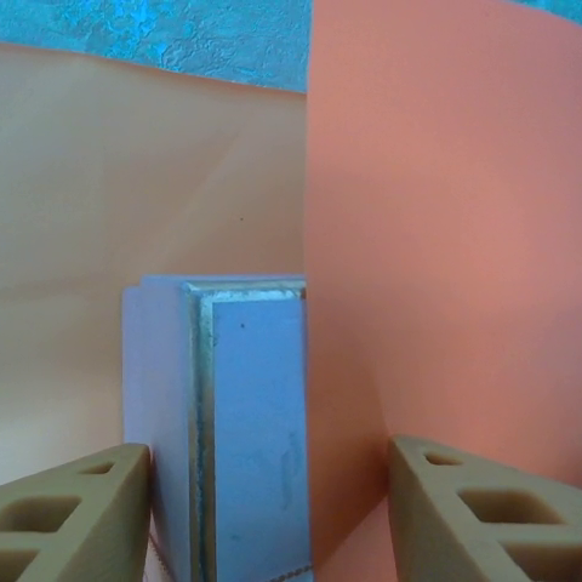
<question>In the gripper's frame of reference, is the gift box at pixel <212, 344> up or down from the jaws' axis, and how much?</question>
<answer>3.1 cm up</answer>
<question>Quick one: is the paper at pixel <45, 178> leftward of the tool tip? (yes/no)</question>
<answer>yes</answer>
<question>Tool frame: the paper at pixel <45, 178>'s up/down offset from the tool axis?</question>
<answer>4.3 cm up</answer>
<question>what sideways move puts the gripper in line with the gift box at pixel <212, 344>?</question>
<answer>0.8 cm left</answer>
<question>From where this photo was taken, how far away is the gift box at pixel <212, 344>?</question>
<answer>around 7.5 cm</answer>
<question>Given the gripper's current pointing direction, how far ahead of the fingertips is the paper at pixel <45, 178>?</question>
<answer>around 5.7 cm</answer>
